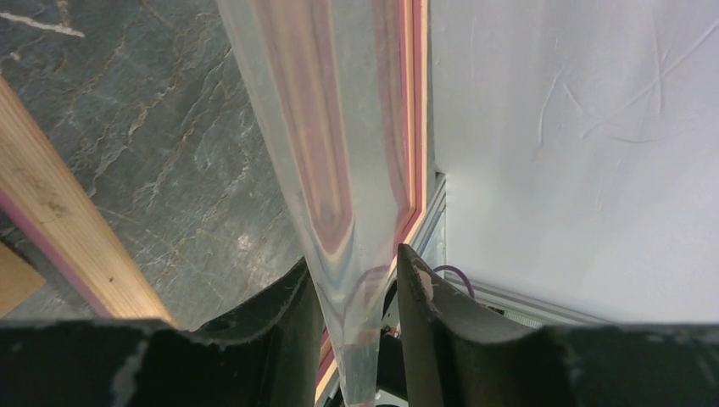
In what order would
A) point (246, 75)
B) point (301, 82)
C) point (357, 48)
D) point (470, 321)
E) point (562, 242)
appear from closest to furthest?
point (470, 321) < point (246, 75) < point (301, 82) < point (357, 48) < point (562, 242)

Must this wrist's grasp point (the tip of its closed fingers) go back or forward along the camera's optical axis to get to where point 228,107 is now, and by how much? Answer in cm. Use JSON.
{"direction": "forward", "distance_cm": 3.6}

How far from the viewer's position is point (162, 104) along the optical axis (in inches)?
6.06

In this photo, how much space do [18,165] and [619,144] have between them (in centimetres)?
54.4

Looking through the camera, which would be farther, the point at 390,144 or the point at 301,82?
the point at 390,144

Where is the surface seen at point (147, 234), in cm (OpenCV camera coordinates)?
(-9.6, 1.3, 16.1)

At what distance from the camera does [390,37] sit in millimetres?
325

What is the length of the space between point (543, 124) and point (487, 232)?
242mm

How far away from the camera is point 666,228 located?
49.8 cm

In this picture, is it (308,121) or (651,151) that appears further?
(651,151)

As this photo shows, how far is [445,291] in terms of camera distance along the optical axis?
0.094 metres

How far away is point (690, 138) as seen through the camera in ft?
1.350

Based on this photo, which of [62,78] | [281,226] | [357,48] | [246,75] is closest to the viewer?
[62,78]

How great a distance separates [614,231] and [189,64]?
1.948 ft

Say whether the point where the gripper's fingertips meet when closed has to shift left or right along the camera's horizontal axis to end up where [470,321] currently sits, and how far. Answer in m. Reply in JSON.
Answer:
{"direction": "right", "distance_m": 0.023}

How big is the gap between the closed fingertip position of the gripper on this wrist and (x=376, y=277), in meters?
0.273

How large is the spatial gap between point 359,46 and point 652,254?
0.535m

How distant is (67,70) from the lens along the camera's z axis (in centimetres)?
12.2

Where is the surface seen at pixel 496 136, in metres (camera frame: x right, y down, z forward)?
(0.187, -0.097, 0.522)

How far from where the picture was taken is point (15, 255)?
0.116m

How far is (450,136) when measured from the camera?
1.820 feet

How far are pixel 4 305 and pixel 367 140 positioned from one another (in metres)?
0.260

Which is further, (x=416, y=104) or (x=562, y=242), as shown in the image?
(x=562, y=242)

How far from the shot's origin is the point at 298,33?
21.2cm

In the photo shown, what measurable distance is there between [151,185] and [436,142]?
1.552ft

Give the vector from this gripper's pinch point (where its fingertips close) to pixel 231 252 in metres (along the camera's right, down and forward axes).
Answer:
(-0.075, 0.009, 0.060)

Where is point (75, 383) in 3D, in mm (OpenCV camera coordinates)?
(-24, 15, 30)
